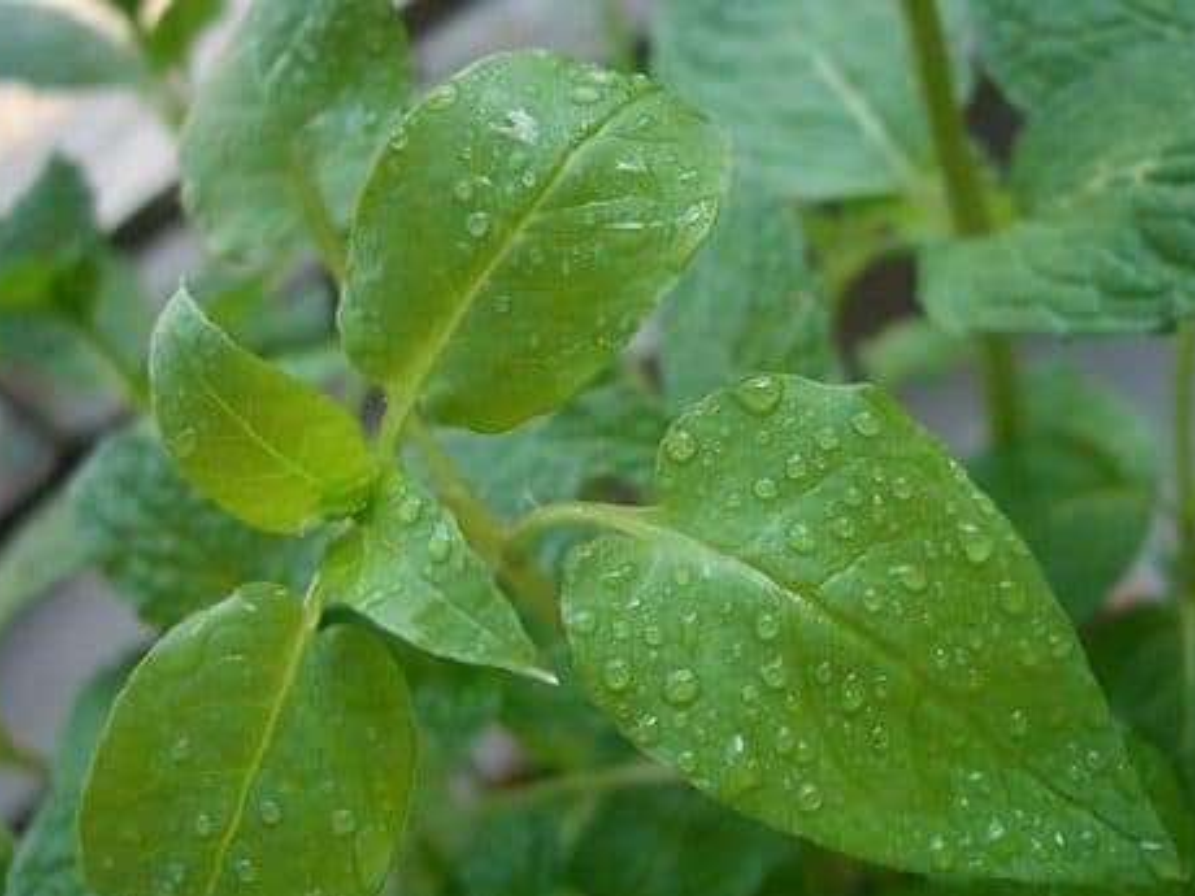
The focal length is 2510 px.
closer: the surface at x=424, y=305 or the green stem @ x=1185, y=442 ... surface at x=424, y=305
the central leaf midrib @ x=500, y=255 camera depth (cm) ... 20
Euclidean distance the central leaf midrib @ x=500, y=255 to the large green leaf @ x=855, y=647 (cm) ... 4
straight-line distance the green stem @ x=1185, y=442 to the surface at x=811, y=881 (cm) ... 7
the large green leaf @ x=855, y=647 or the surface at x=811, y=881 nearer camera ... large green leaf @ x=855, y=647
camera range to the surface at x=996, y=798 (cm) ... 19
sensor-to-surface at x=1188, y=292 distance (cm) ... 24
